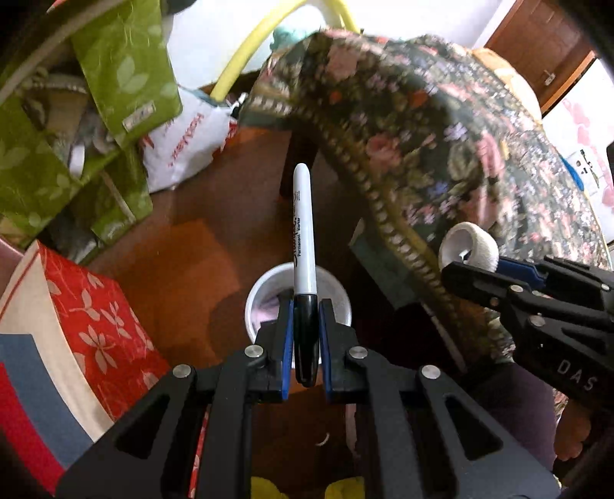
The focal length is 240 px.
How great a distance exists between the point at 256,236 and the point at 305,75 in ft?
1.426

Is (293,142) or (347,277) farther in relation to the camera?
(347,277)

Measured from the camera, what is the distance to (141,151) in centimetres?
51.7

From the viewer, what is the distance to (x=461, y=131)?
20.3cm

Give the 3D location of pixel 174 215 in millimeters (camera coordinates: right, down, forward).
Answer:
(-381, -91, 596)

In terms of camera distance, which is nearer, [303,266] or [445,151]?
[303,266]

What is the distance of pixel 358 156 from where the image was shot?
12.39 inches

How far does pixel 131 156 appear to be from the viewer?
16.95 inches

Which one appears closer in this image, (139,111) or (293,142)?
(139,111)

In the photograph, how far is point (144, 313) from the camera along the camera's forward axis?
488 mm

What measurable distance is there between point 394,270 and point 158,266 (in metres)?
0.568

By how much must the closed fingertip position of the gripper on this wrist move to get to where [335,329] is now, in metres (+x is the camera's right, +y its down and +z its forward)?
(0.012, -0.001, -0.037)

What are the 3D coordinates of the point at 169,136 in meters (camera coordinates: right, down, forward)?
(-0.373, -0.298, 0.503)

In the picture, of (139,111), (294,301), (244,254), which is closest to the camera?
(294,301)

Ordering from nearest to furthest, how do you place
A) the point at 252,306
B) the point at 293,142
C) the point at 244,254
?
the point at 252,306 < the point at 293,142 < the point at 244,254

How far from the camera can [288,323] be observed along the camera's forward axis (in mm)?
99

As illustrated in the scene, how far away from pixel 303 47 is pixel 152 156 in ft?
1.659

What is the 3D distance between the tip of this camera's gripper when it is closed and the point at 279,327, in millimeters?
37

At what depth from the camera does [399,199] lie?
0.272 metres

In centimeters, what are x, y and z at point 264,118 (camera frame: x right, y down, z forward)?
(-6.5, -19.7, 31.6)

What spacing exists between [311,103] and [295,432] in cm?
71.5

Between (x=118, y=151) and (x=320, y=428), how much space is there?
2.464ft

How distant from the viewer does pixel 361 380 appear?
0.222 ft

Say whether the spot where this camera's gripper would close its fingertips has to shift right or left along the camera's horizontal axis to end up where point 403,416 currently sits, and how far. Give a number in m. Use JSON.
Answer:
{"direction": "right", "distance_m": 0.026}

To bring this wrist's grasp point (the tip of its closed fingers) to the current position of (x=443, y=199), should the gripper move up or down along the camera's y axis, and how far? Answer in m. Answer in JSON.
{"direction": "up", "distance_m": 0.092}

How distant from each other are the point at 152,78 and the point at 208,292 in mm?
490

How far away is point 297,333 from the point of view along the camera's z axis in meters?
0.112
